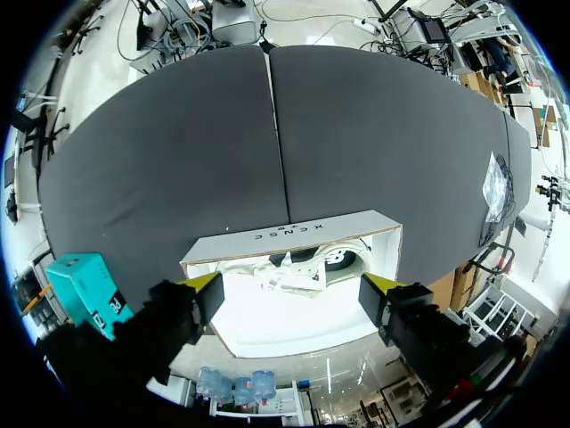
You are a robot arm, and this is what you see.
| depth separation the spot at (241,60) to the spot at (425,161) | 9cm |
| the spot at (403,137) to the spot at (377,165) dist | 10cm |
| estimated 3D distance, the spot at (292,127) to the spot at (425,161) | 34cm |
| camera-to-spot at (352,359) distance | 175cm |
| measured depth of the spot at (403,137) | 35cm |
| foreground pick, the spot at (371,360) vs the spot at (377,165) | the spot at (377,165) |
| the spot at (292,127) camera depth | 32cm |
